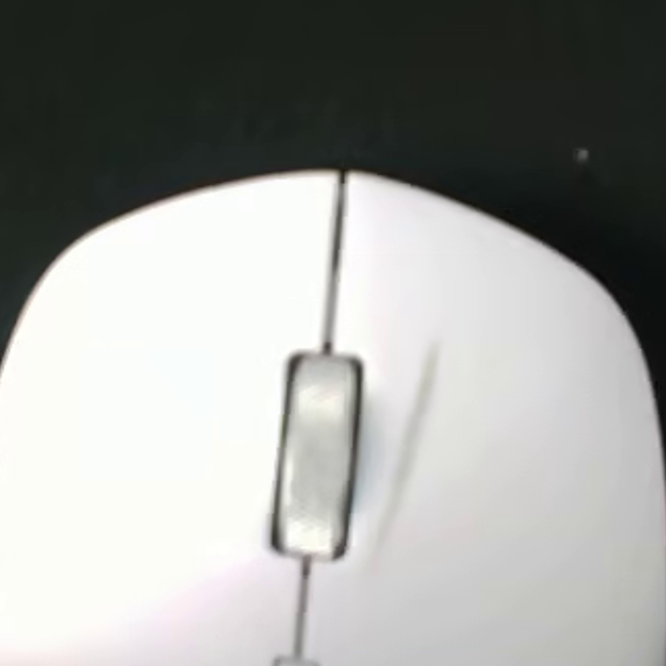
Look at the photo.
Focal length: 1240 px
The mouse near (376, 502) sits 20 mm from the gripper's fingertips.
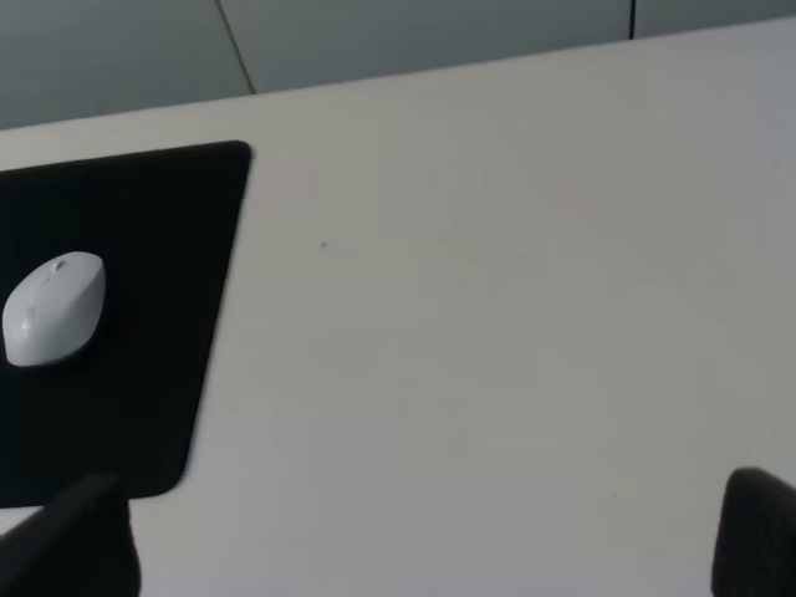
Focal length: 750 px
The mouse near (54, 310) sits 443 mm from the gripper's fingertips.
